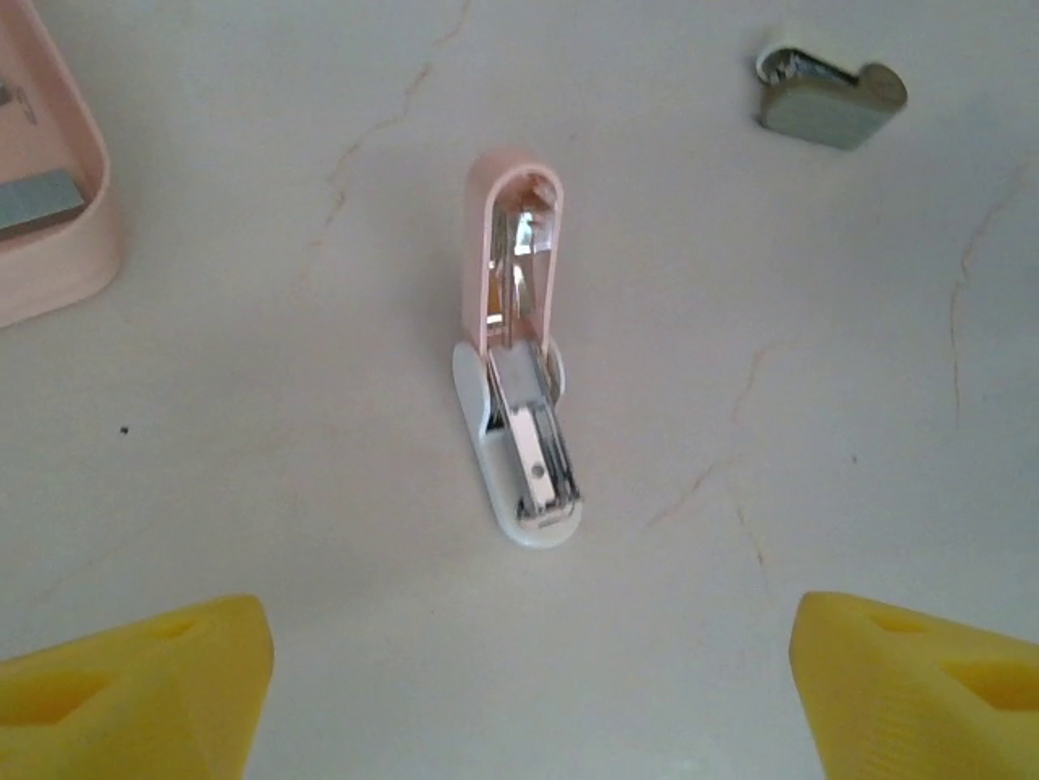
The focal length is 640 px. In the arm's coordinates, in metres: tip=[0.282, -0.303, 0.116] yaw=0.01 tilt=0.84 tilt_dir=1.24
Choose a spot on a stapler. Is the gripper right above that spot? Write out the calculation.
Stapler: at (520, 398)
Spot straight below the gripper: (412, 618)
Error right in the picture ≈ 0.025 m
Error up in the picture ≈ 0.060 m
Picture right, in the arm's axes = (cos(yaw), sin(yaw)) = (cos(0.01), sin(0.01)) = (1.000, 0.010)
Picture up, in the arm's axes = (-sin(yaw), cos(yaw)) = (-0.010, 1.000)
Move = error right × picture right + error up × picture up = 0.025 × (1.000, 0.010) + 0.060 × (-0.010, 1.000) = (0.024, 0.060) m
Target = tip + move = (0.282, -0.303) + (0.024, 0.060) = (0.306, -0.243) m
Length of the move = √(0.024² + 0.060²) = 0.065 m
Lined up (within 0.02 m)? 0.065 ≥ 0.02, so no
